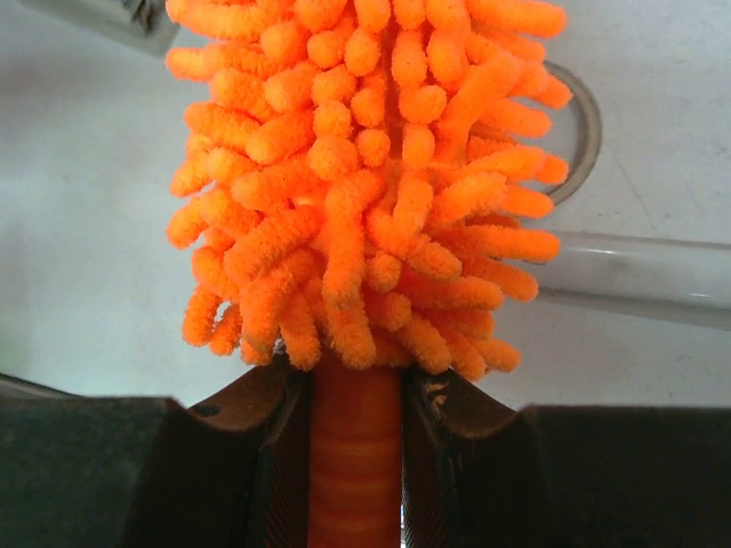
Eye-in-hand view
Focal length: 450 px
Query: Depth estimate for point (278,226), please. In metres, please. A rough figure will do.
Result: 0.09 m
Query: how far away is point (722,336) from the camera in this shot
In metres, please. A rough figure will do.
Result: 0.22 m
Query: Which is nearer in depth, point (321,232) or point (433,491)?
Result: point (433,491)
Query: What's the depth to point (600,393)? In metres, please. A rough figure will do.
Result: 0.22 m
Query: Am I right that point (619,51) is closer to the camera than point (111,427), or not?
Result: no
